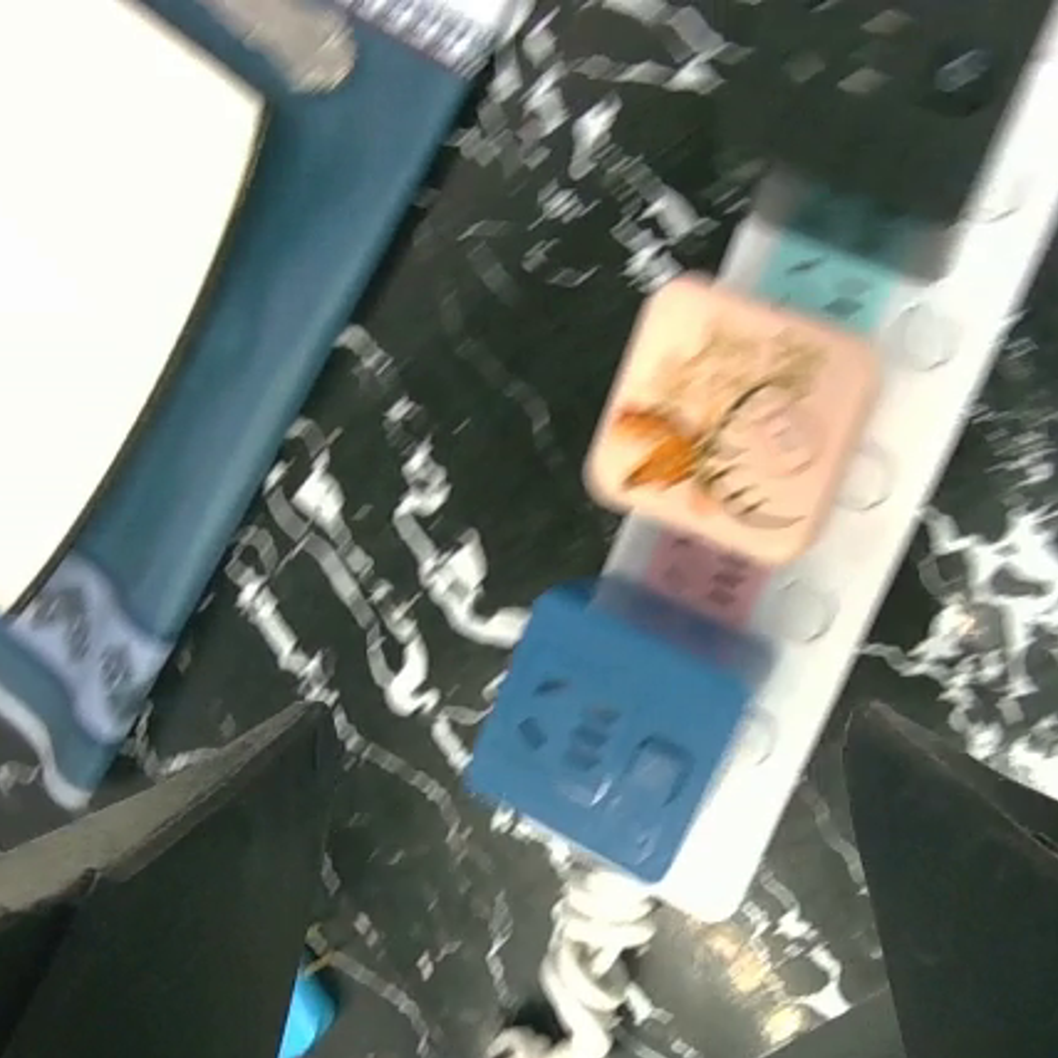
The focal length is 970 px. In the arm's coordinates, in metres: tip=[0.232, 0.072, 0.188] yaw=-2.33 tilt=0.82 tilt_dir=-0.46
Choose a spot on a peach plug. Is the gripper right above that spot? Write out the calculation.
Peach plug: pixel (729, 427)
Going straight down, the gripper lands at: (711, 646)
Offset right in the image ≈ 0.006 m
Offset up in the image ≈ 0.052 m
Image right, in the arm's axes = (cos(yaw), sin(yaw)) = (cos(-2.33), sin(-2.33)) = (-0.688, -0.725)
Image up, in the arm's axes = (-sin(yaw), cos(yaw)) = (0.725, -0.688)
Move = offset right × image right + offset up × image up = 0.006 × (-0.688, -0.725) + 0.052 × (0.725, -0.688) = (0.034, -0.040) m
Goal = tip + move = (0.232, 0.072) + (0.034, -0.040) = (0.266, 0.032) m
Length of the move = √(0.034² + (-0.040)²) = 0.052 m
Lined up (within 0.02 m)? 0.052 ≥ 0.02, so no
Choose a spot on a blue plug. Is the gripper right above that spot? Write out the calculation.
Blue plug: pixel (613, 732)
Going straight down, the gripper lands at: (711, 646)
Offset right in the image ≈ -0.022 m
Offset up in the image ≈ -0.021 m
Image right, in the arm's axes = (cos(yaw), sin(yaw)) = (cos(-2.33), sin(-2.33)) = (-0.688, -0.725)
Image up, in the arm's axes = (-sin(yaw), cos(yaw)) = (0.725, -0.688)
Move = offset right × image right + offset up × image up = -0.022 × (-0.688, -0.725) + (-0.021) × (0.725, -0.688) = (0.000, 0.030) m
Goal = tip + move = (0.232, 0.072) + (0.000, 0.030) = (0.232, 0.102) m
Length of the move = √(0.000² + 0.030²) = 0.030 m
Lined up (within 0.02 m)? 0.030 ≥ 0.02, so no
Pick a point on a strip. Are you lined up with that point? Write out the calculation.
Strip: pixel (920, 422)
Going straight down, the gripper lands at: (711, 646)
Offset right in the image ≈ 0.048 m
Offset up in the image ≈ 0.057 m
Image right, in the arm's axes = (cos(yaw), sin(yaw)) = (cos(-2.33), sin(-2.33)) = (-0.688, -0.725)
Image up, in the arm's axes = (-sin(yaw), cos(yaw)) = (0.725, -0.688)
Move = offset right × image right + offset up × image up = 0.048 × (-0.688, -0.725) + 0.057 × (0.725, -0.688) = (0.008, -0.074) m
Goal = tip + move = (0.232, 0.072) + (0.008, -0.074) = (0.240, -0.002) m
Length of the move = √(0.008² + (-0.074)²) = 0.074 m
Lined up (within 0.02 m)? 0.074 ≥ 0.02, so no
